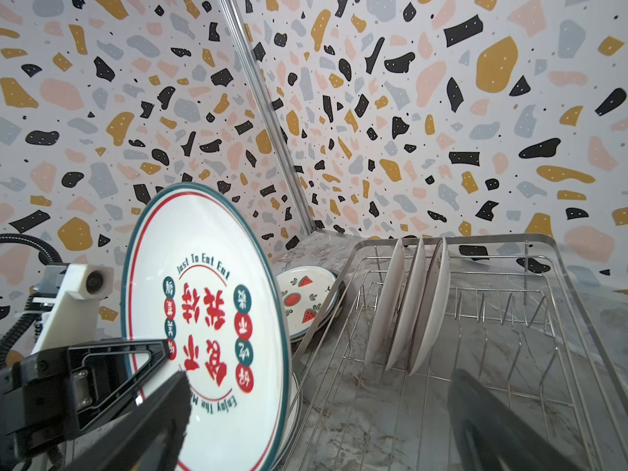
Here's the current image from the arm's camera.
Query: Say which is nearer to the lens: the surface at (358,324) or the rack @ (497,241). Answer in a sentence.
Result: The rack @ (497,241) is in front.
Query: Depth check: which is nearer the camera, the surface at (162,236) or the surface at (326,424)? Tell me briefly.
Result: The surface at (162,236).
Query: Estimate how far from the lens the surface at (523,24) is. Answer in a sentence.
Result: The depth is 34.1 cm.
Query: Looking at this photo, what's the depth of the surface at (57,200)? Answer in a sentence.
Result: That's 55.3 cm.
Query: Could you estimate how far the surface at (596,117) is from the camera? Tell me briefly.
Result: Approximately 33.4 cm.
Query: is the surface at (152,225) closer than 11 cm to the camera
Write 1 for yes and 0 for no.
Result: 0
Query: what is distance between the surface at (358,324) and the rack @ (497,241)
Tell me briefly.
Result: Just about 27.1 cm.
